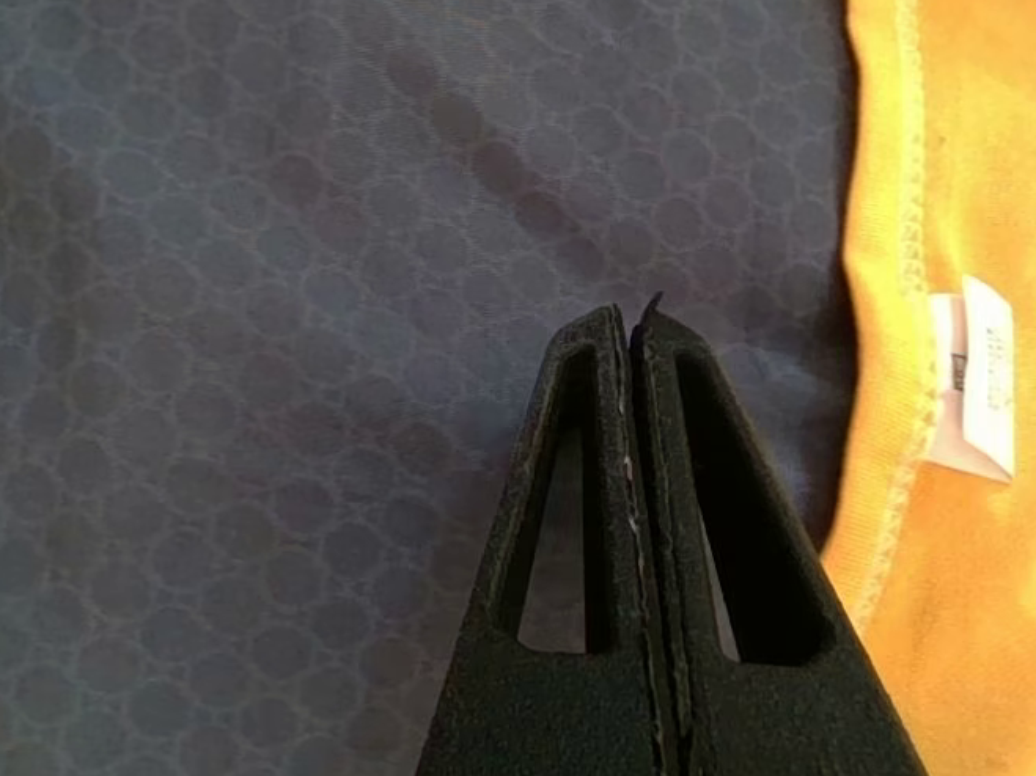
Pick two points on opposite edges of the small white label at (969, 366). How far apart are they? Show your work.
True span ≈ 2.8 cm
Opposite edges: (969, 277), (969, 472)
Span in pixels = 472 − 277 = 195 px
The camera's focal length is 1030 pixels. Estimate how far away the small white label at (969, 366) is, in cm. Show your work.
Distance = focal length × true span ÷ span in pixels = 1030 × 2.8 ÷ 195 = 14.8 cm
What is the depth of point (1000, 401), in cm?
13.9
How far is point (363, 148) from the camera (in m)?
0.14
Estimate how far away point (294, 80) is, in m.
0.14
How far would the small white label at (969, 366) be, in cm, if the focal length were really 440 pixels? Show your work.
Distance = focal length × true span ÷ span in pixels = 440 × 2.8 ÷ 195 = 6.3 cm
